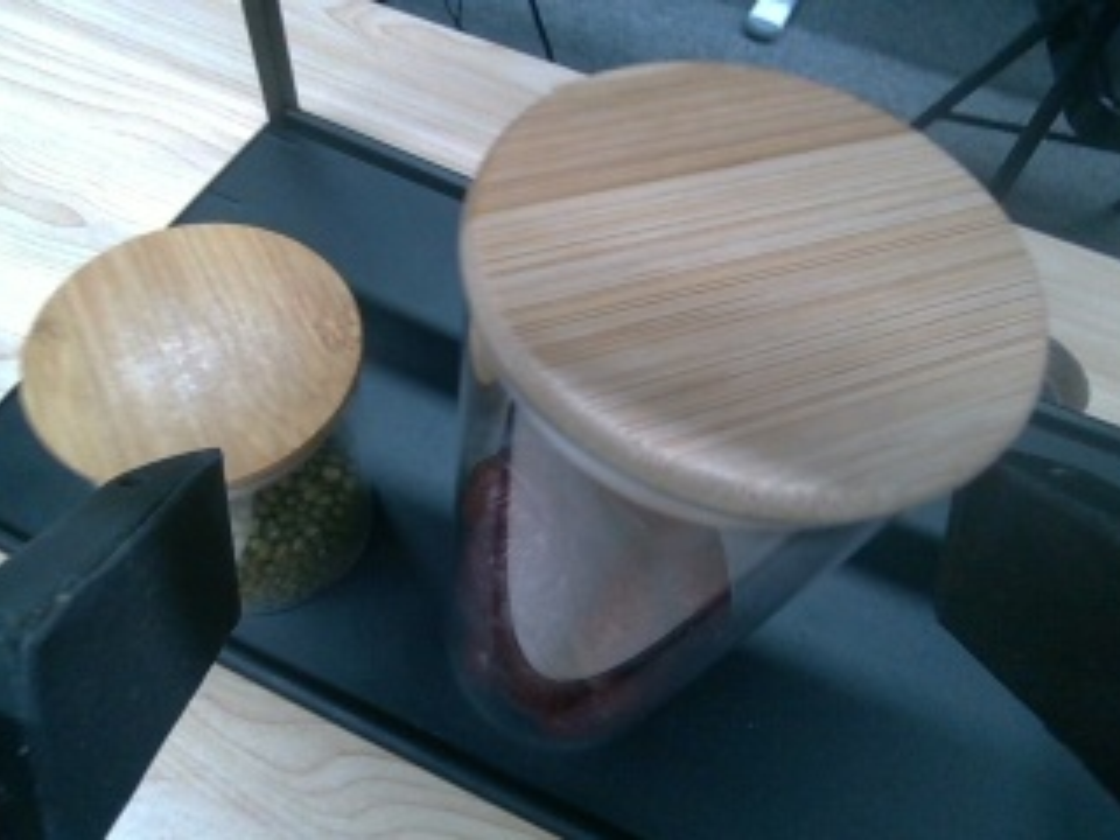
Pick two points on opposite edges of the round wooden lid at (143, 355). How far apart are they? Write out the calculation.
True size ~ 6.7 cm
Edges: (22, 355), (358, 355)
Apparent size = 358 - 22 = 336 px
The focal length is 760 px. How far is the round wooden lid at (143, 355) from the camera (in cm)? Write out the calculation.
Depth = focal length * true size / apparent size = 760 * 6.7 / 336 = 15.2 cm
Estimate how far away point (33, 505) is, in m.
0.236
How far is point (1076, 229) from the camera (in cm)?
131.1
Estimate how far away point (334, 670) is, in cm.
21.9
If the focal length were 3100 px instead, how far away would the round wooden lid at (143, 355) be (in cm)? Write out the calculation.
Depth = focal length * true size / apparent size = 3100 * 6.7 / 336 = 61.8 cm
